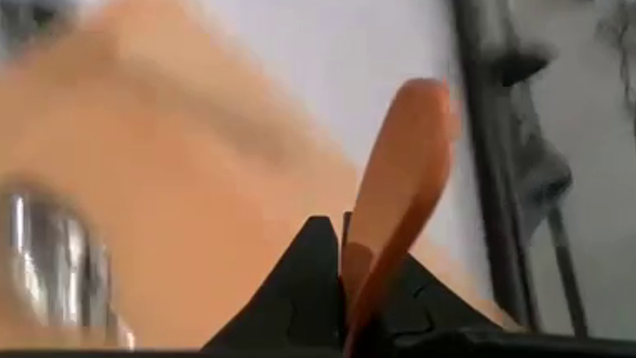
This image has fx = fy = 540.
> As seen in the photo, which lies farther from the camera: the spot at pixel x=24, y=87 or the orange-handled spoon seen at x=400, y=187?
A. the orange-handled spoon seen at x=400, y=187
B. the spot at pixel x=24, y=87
B
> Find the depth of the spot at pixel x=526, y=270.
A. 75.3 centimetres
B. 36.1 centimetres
B
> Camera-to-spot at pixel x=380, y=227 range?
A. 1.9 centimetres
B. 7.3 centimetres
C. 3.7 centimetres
B
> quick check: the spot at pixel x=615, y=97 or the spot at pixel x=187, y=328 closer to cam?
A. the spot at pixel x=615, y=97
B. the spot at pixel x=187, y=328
B
